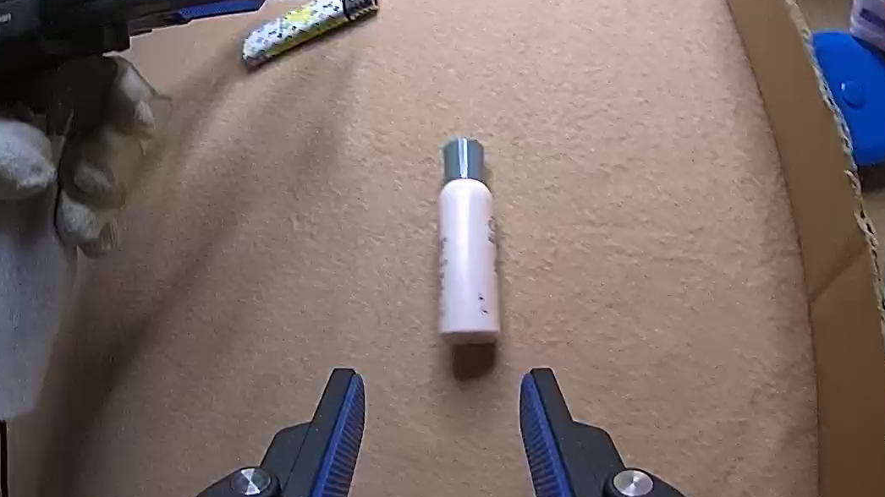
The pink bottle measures 0.7 in across.
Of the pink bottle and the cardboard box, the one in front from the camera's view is the cardboard box.
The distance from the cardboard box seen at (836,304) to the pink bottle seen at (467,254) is 4.2 in.
